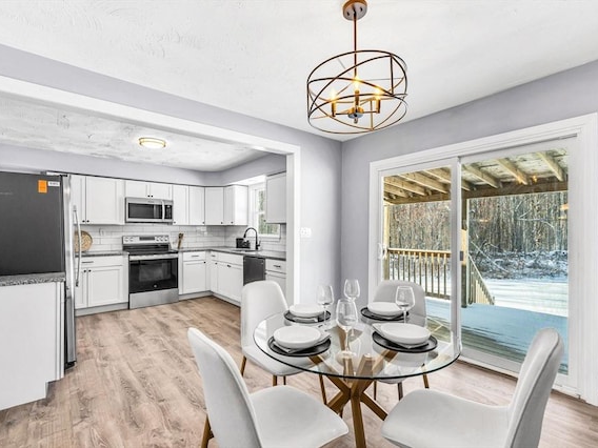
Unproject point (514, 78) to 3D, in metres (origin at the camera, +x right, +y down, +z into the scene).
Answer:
(1.71, -1.16, 2.49)

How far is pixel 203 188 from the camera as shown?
6.12 m

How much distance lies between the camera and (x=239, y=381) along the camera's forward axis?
102 centimetres

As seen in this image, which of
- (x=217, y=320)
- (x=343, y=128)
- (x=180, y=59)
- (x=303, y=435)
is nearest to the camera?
(x=303, y=435)

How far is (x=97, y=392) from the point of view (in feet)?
7.99

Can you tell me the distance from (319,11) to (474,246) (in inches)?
97.4

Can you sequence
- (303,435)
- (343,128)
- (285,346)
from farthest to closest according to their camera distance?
1. (343,128)
2. (285,346)
3. (303,435)

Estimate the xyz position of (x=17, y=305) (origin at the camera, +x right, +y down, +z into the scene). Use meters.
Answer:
(-1.99, 0.58, 2.19)

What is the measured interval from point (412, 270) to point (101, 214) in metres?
4.67

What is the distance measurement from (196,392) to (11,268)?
176 centimetres

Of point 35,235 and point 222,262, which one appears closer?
point 35,235

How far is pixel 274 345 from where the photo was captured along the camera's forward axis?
156 cm

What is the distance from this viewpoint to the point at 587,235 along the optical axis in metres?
2.28

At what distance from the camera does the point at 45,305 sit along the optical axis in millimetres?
2298

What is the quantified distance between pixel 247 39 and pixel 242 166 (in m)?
3.69

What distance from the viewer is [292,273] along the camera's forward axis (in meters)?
3.67

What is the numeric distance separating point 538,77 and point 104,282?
5705 millimetres

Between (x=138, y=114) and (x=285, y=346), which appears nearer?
(x=285, y=346)

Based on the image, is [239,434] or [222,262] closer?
[239,434]

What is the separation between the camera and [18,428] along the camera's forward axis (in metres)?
2.00

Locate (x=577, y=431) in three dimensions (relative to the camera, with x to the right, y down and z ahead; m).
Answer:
(1.75, 1.31, 1.98)

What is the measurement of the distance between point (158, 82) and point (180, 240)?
12.7 feet

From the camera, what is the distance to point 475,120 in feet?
9.53
